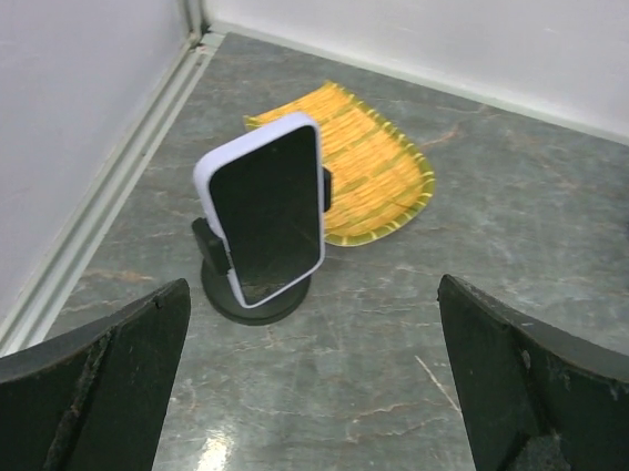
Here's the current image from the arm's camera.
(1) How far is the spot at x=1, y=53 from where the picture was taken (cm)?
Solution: 36.3 centimeters
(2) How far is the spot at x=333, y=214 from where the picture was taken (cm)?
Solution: 47.6 centimeters
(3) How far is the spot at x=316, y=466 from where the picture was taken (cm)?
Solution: 37.6 centimeters
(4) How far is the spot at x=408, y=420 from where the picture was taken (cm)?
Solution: 39.9 centimeters
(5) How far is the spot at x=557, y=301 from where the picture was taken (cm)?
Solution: 46.5 centimeters
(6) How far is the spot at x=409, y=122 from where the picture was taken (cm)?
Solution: 56.5 centimeters
